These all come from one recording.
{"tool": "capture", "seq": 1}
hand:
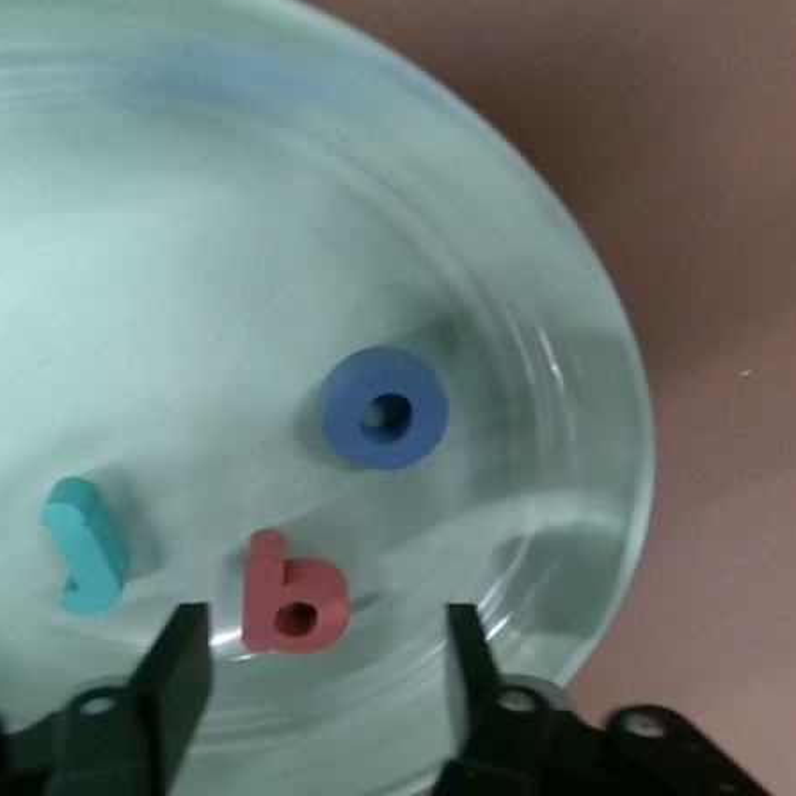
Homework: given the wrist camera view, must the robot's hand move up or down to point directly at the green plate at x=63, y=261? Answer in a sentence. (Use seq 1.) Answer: That's a move up.
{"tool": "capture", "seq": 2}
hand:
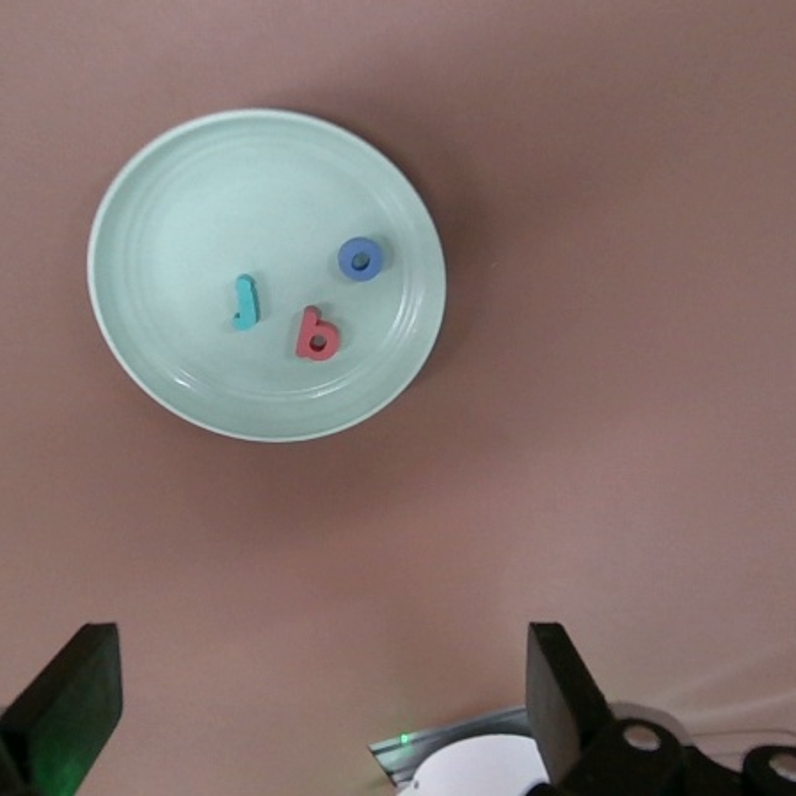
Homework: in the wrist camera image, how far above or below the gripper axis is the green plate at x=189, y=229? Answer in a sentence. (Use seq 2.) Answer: Offset is 125 mm up.
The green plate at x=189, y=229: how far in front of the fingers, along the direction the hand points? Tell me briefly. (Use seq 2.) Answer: Looks like 234 mm.
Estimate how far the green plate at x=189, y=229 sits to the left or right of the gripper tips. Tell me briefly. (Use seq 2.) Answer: For the green plate at x=189, y=229: 92 mm to the left.
